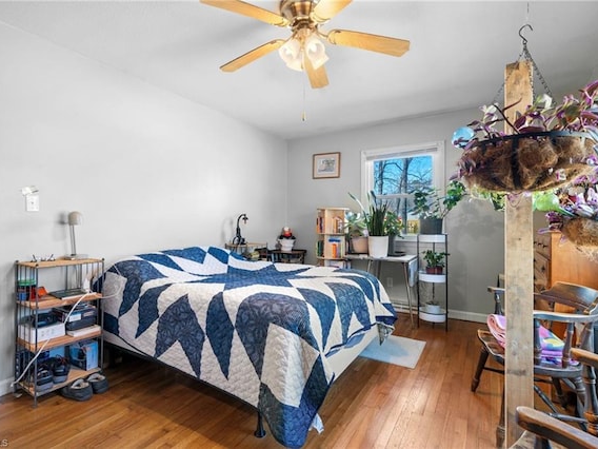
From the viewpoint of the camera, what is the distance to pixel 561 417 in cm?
139

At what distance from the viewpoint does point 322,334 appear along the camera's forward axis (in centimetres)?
170

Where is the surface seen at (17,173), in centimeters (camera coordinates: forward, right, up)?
(206, -192, 35)

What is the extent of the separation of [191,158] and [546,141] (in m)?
3.11

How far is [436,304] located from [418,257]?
1.93 ft

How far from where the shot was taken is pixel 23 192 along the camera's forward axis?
209cm

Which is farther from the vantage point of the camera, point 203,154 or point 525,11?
point 203,154

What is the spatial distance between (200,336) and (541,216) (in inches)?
138

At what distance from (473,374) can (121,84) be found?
3738 millimetres

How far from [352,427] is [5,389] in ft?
7.44

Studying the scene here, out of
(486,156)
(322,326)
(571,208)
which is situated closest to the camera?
(486,156)

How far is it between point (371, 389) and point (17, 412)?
7.29 ft

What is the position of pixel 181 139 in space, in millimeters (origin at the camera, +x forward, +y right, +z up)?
(3163, -1226, 886)

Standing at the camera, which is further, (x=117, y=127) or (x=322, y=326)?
(x=117, y=127)

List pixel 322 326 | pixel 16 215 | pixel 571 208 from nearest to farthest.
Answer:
pixel 571 208
pixel 322 326
pixel 16 215

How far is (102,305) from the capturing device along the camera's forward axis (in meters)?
2.35

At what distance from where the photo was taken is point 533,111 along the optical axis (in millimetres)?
826

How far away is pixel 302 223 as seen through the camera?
4.64 m

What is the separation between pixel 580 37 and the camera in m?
2.07

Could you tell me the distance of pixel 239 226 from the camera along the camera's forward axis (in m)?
3.85

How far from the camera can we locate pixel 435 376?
227 cm

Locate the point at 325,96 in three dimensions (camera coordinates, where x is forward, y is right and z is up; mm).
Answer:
(3104, 277, 1315)
